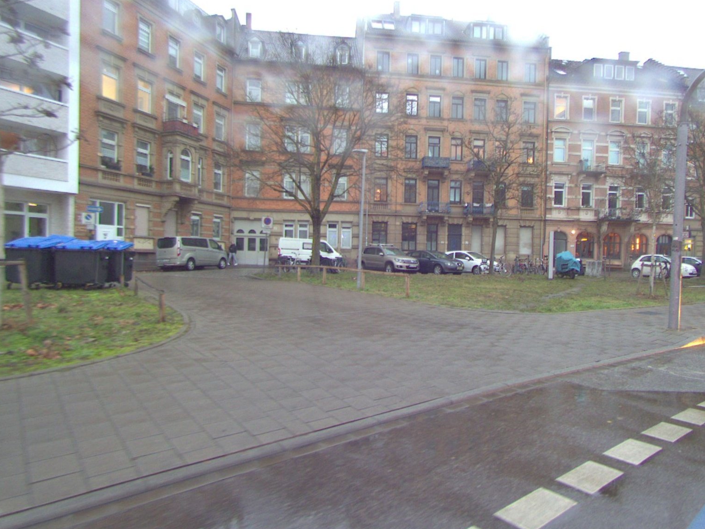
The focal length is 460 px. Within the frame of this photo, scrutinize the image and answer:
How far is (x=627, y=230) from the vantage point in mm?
39734

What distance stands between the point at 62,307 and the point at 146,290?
522 cm

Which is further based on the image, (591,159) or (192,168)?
(591,159)

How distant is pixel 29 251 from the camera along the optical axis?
44.3 ft

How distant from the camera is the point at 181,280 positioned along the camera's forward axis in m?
18.6

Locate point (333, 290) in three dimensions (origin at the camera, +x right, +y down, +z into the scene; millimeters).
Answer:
(-612, 796, 15146)

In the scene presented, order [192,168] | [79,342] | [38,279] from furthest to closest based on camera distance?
[192,168] > [38,279] > [79,342]

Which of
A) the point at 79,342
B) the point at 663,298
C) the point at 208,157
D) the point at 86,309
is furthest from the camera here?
the point at 208,157

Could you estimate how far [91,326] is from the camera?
7828 mm

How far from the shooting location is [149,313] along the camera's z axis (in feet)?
31.3

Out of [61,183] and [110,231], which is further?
[110,231]

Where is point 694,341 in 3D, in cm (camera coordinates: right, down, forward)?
(641, 139, 846)

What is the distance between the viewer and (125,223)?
27.9 meters

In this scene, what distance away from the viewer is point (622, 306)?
1271 cm

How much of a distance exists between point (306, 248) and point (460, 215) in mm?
13681

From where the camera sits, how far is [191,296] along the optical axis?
13.2 meters

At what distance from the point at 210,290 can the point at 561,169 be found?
3407cm

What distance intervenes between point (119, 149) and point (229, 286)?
53.1ft

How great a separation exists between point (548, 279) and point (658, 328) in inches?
522

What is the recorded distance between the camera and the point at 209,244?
28869 mm

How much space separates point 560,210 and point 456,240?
31.4 ft

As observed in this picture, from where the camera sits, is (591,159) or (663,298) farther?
(591,159)

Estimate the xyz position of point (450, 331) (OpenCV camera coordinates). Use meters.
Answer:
(1.78, 1.16, 8.26)
